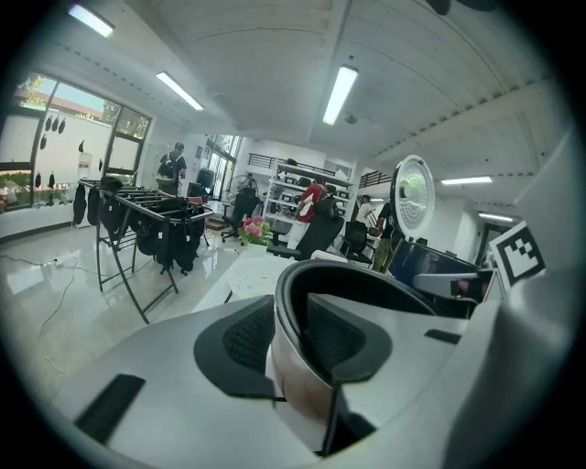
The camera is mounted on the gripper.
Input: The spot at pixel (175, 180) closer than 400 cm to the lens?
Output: yes
